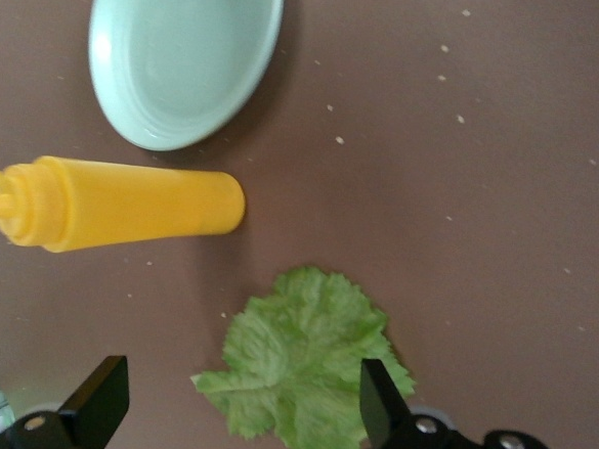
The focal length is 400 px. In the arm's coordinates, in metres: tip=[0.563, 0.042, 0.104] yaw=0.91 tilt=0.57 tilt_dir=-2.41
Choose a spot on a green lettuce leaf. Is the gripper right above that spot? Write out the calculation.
Green lettuce leaf: at (297, 344)
Going straight down, the gripper lands at: (340, 314)
Gap right in the image: about -0.029 m
Gap up in the image: about -0.023 m
Image right, in the arm's axes = (cos(yaw), sin(yaw)) = (cos(0.91), sin(0.91)) = (0.614, 0.790)
Image up, in the arm's axes = (-sin(yaw), cos(yaw)) = (-0.790, 0.614)
Move = gap right * image right + gap up * image up = -0.029 * (0.614, 0.790) + (-0.023) * (-0.790, 0.614) = (0.000, -0.037) m
New position = tip + move = (0.563, 0.042) + (0.000, -0.037) = (0.563, 0.005) m
Length of the move = sqrt(0.000^2 + (-0.037)^2) = 0.037 m
Lined up (within 0.02 m)? 0.037 >= 0.02, so no
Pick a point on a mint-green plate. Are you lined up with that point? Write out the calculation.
Mint-green plate: at (181, 44)
Going straight down, the gripper lands at: (340, 314)
Gap right in the image: about -0.138 m
Gap up in the image: about 0.203 m
Image right, in the arm's axes = (cos(yaw), sin(yaw)) = (cos(0.91), sin(0.91)) = (0.614, 0.790)
Image up, in the arm's axes = (-sin(yaw), cos(yaw)) = (-0.790, 0.614)
Move = gap right * image right + gap up * image up = -0.138 * (0.614, 0.790) + 0.203 * (-0.790, 0.614) = (-0.245, 0.016) m
New position = tip + move = (0.563, 0.042) + (-0.245, 0.016) = (0.318, 0.058) m
Length of the move = sqrt((-0.245)^2 + 0.016^2) = 0.246 m
Lined up (within 0.02 m)? 0.246 >= 0.02, so no
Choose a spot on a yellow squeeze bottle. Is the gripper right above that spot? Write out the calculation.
Yellow squeeze bottle: at (58, 205)
Going straight down, the gripper lands at: (340, 314)
Gap right in the image: about -0.078 m
Gap up in the image: about 0.068 m
Image right, in the arm's axes = (cos(yaw), sin(yaw)) = (cos(0.91), sin(0.91)) = (0.614, 0.790)
Image up, in the arm's axes = (-sin(yaw), cos(yaw)) = (-0.790, 0.614)
Move = gap right * image right + gap up * image up = -0.078 * (0.614, 0.790) + 0.068 * (-0.790, 0.614) = (-0.102, -0.020) m
New position = tip + move = (0.563, 0.042) + (-0.102, -0.020) = (0.461, 0.022) m
Length of the move = sqrt((-0.102)^2 + (-0.020)^2) = 0.104 m
Lined up (within 0.02 m)? 0.104 >= 0.02, so no
